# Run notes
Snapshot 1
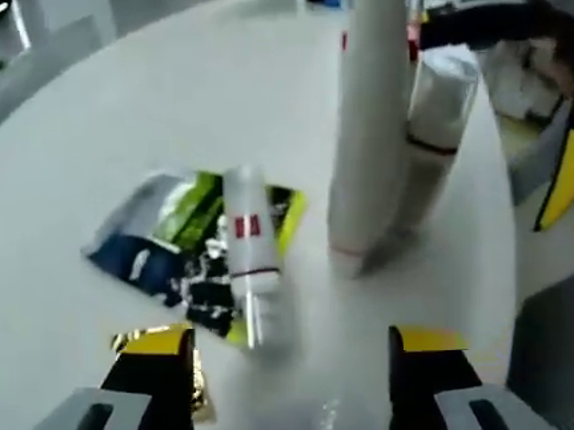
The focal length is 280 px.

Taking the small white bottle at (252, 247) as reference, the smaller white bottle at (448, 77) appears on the right side in the photo.
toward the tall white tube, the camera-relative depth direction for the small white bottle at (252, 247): closer
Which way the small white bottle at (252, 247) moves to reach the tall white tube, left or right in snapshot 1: right.
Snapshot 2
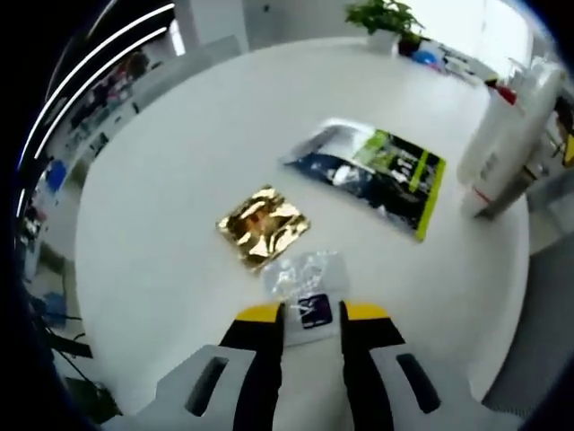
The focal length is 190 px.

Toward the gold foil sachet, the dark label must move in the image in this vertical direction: up.
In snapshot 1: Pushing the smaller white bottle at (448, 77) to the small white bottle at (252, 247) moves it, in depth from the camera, farther
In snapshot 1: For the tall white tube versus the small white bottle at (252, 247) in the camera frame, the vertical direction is up.
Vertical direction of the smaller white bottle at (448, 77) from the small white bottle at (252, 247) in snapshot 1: up
